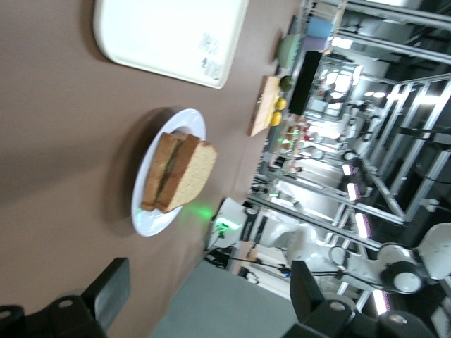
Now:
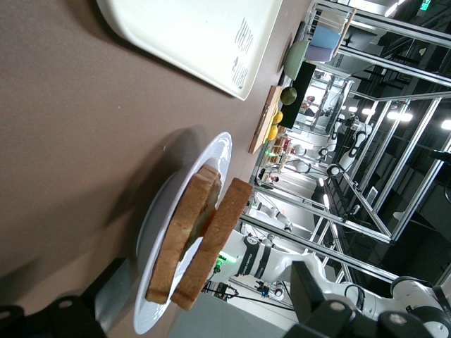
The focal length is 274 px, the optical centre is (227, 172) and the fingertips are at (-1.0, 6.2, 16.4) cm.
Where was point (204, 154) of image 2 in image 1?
[172, 120]
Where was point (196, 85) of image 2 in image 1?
[171, 81]
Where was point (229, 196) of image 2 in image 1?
[186, 144]
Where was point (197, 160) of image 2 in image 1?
[166, 123]
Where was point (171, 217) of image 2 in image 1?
[152, 158]
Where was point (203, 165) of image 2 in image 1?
[176, 130]
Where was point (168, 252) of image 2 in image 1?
[151, 178]
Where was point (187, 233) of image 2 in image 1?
[162, 167]
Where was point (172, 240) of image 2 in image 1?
[153, 171]
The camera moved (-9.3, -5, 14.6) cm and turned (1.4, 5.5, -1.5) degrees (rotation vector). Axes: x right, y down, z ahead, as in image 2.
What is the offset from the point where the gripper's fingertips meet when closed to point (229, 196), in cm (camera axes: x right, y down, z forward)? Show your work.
Match in image 1: (186, 144)
Lens distortion: small
With the camera's turn undone = (186, 144) rotated by (-1.4, -5.5, 1.5) degrees = (159, 149)
Disparity in x = 159 - 229 = -70 px
Pixels from centre = 159 - 227 = -68 px
Depth = (focal length * move right - pixels from centre * move ahead) / disparity = (274 * (-9.3) - (-68) * 14.6) / (-70) = (-2548.2 - (-992.8)) / (-70) = -1555.4 / (-70) = 22.2 cm
Right of the camera = (x - centre x) * depth / focal length = (229 - 227) * 22.2 / 274 = 0.2 cm
Down from the camera = (y - centre y) * depth / focal length = (196 - 172) * 22.2 / 274 = 1.9 cm
From the fingertips = (right, down, depth) - fingertips = (0.2, 1.9, 22.2) - (-1.0, 6.2, 16.4) = (1.2, -4.3, 5.8) cm
Between the fingers? no
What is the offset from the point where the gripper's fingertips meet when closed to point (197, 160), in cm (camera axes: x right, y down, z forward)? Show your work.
Match in image 1: (166, 123)
Lens distortion: small
With the camera's turn undone = (166, 123) rotated by (-1.4, -5.5, 1.5) degrees = (139, 127)
Disparity in x = 139 - 197 = -58 px
Pixels from centre = 139 - 227 = -88 px
Depth = (focal length * move right - pixels from centre * move ahead) / disparity = (274 * (-9.3) - (-88) * 14.6) / (-58) = (-2548.2 - (-1284.8)) / (-58) = -1263.4 / (-58) = 21.8 cm
Right of the camera = (x - centre x) * depth / focal length = (197 - 227) * 21.8 / 274 = -2.4 cm
Down from the camera = (y - centre y) * depth / focal length = (160 - 172) * 21.8 / 274 = -1.0 cm
From the fingertips = (right, down, depth) - fingertips = (-2.4, -1.0, 21.8) - (-1.0, 6.2, 16.4) = (-1.4, -7.2, 5.4) cm
Between the fingers? no
